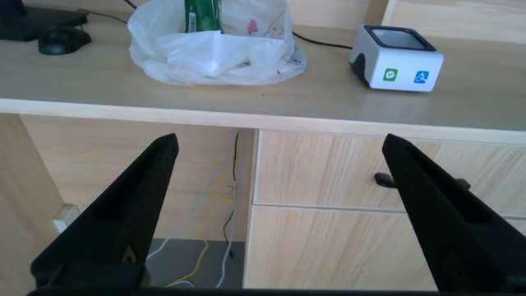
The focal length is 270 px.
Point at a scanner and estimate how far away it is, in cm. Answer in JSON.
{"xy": [397, 58], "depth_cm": 35.1}
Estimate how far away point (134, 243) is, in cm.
8.3
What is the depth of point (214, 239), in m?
1.181
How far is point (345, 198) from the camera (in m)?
0.385
